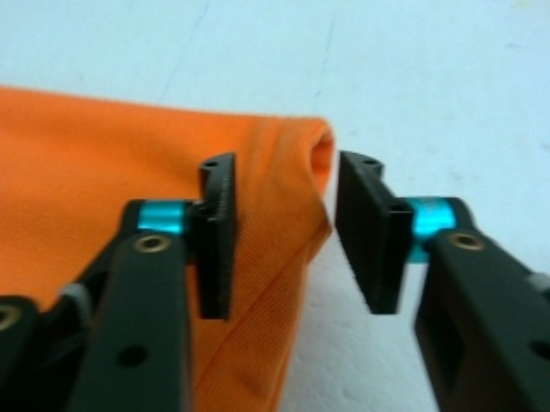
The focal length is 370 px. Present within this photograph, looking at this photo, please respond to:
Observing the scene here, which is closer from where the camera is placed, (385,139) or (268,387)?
(268,387)

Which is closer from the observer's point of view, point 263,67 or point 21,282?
point 21,282

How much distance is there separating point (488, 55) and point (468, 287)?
0.557 ft

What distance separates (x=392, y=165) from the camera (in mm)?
156

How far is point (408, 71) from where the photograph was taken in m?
0.18

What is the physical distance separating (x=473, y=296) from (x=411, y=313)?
0.228 feet

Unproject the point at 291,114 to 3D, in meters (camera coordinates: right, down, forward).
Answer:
(0.007, -0.041, 0.167)

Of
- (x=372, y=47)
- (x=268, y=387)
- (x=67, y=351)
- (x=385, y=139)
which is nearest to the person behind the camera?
(x=67, y=351)

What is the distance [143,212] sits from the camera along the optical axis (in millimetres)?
84

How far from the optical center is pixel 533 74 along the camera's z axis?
0.602 feet

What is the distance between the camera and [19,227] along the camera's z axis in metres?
0.12

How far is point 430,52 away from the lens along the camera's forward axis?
0.19 m

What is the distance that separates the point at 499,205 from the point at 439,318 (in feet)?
0.32

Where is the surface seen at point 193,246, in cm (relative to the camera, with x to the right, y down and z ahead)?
(-1.9, 0.9, 8.4)

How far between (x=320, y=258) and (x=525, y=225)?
7.9 cm

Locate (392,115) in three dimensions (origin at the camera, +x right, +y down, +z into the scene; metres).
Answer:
(0.052, -0.040, 0.168)

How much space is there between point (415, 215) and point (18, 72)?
0.642ft

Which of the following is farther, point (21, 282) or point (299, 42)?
point (299, 42)

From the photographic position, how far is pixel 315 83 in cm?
17.7

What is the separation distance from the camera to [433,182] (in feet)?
0.50

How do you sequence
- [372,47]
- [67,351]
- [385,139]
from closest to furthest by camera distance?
[67,351] < [385,139] < [372,47]

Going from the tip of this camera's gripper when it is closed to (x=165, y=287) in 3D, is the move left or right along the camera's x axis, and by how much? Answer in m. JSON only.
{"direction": "left", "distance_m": 0.022}

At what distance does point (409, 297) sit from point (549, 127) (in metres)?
0.11

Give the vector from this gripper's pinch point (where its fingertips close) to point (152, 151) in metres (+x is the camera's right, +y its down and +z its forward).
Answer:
(-0.049, -0.027, 0.025)

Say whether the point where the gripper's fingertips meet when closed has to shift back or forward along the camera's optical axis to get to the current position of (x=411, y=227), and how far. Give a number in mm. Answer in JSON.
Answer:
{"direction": "back", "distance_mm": 31}

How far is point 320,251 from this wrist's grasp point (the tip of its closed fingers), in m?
0.03

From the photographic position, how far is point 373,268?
8.6cm
